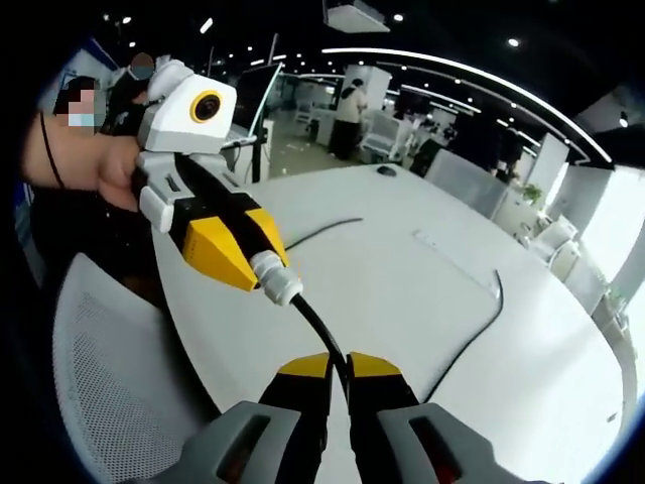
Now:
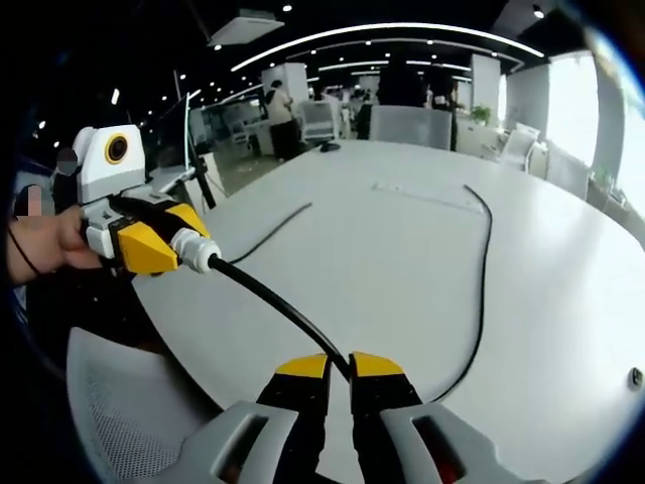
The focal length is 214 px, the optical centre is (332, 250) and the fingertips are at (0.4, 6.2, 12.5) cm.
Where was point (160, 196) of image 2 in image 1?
[236, 181]
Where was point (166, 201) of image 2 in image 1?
[244, 194]
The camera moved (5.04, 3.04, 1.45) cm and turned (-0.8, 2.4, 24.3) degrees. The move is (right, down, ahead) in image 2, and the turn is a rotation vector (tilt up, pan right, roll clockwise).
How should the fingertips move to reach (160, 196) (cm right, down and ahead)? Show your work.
Match in image 1: (236, 181)
Lens distortion: too large to triangulate
Depth by eye ≈ 14.1 cm
Right of the camera ≈ -15.4 cm
Down from the camera ≈ -4.9 cm
Offset = (right, down, depth) − fingertips = (-15.4, -4.9, 14.1) − (0.4, 6.2, 12.5) = (-15.8, -11.1, 1.6) cm
Between the fingers? no
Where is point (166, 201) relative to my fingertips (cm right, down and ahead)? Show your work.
Match in image 1: (244, 194)
Lens distortion: too large to triangulate
Depth by eye ≈ 13.4 cm
Right of the camera ≈ -13.7 cm
Down from the camera ≈ -4.1 cm
Offset = (right, down, depth) − fingertips = (-13.7, -4.1, 13.4) − (0.4, 6.2, 12.5) = (-14.1, -10.3, 0.9) cm
Between the fingers? no
